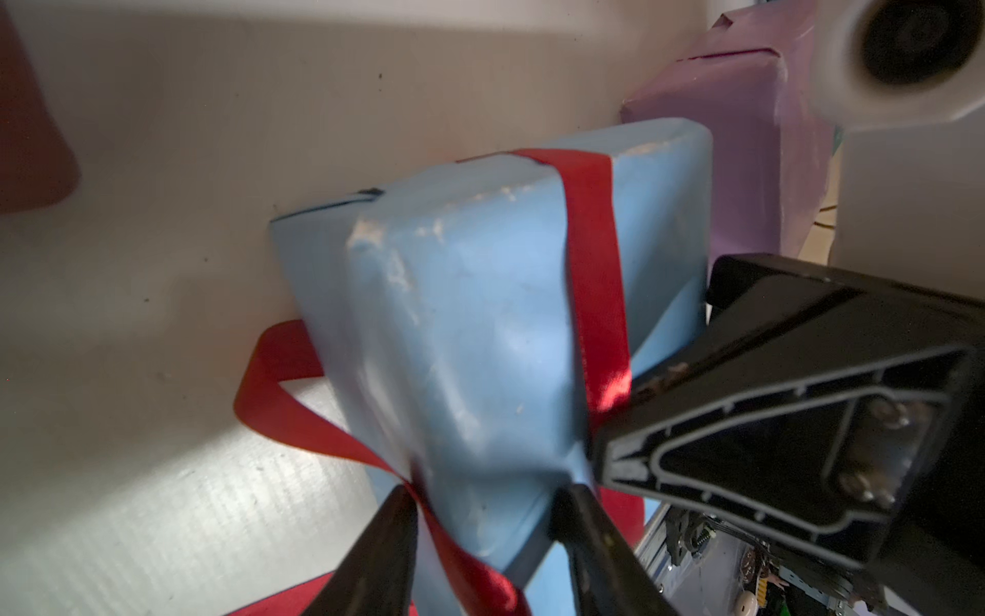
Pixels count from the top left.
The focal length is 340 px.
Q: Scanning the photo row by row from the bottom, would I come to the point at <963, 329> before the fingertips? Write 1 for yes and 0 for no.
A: 0
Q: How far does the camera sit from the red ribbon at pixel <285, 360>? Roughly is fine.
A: 11 cm
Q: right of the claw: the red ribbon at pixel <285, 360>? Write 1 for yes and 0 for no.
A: 0
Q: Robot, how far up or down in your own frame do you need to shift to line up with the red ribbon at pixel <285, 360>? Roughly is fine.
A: up 2 cm
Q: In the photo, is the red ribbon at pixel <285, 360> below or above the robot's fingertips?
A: above
